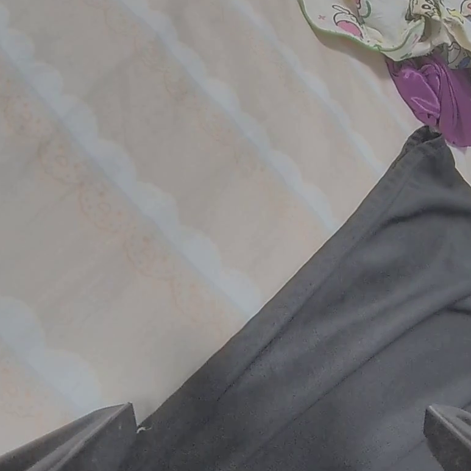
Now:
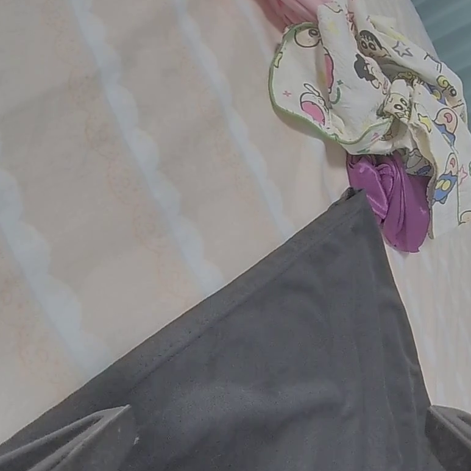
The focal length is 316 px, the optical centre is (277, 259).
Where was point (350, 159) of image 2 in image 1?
[394, 68]
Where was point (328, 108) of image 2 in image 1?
[362, 23]
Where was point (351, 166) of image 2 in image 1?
[395, 75]
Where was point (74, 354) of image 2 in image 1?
[224, 290]
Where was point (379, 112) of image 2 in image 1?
[408, 16]
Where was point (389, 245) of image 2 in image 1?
[449, 144]
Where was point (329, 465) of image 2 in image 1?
[452, 355]
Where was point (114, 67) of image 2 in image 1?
[167, 28]
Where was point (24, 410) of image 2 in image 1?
[192, 357]
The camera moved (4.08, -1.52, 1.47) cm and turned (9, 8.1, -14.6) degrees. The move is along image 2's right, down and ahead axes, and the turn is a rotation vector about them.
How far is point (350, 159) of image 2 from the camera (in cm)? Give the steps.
Match in image 1: (394, 68)
Lens distortion: too large to triangulate
Estimated depth ~ 30.6 cm
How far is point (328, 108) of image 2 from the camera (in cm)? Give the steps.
Match in image 1: (362, 23)
Lens distortion: too large to triangulate
Estimated depth ~ 27.7 cm
